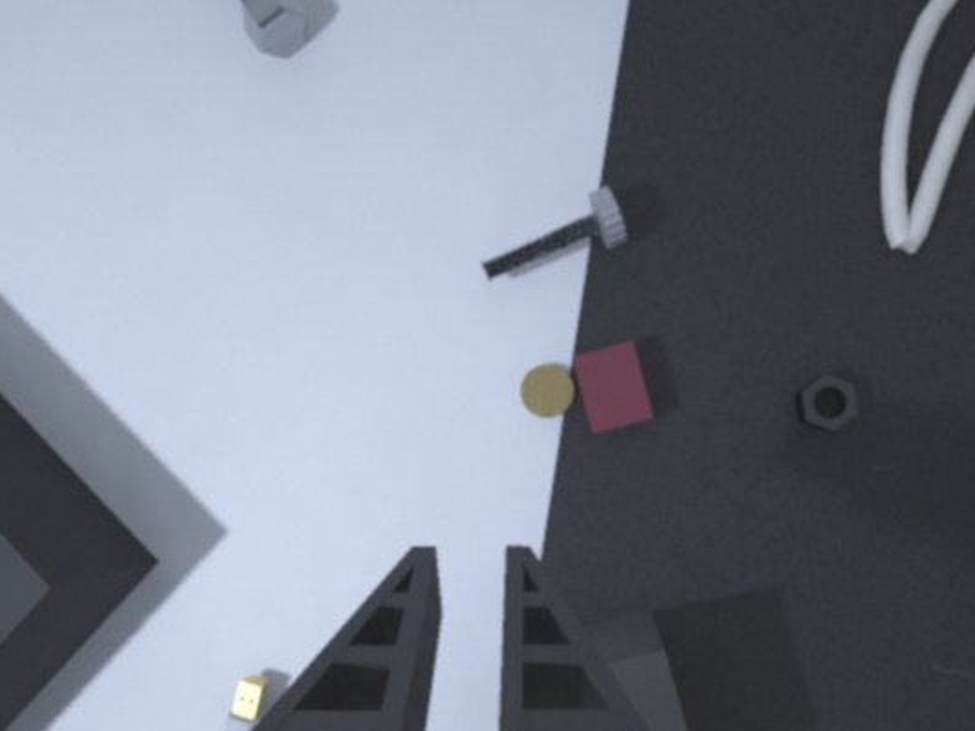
In gripper coordinates, how is the bolt at (567, 235) offset from the fingertips?

right: 24 mm, up: 38 mm, forward: 123 mm

Is the gap between the fingertips and the block at (613, 387) smaller than 50 mm? Yes or no?

no

Would the coin remain out ahead of the end effector after it moves 61 mm forward? Yes or no?

yes

Which way is the coin, left or right of the gripper jaws?

right

The plug: how far in front of the fingers, along the direction the hand points?

about 50 mm

Could you work out how far sideways the hand needs to shift to line up with the plug?

left: 88 mm

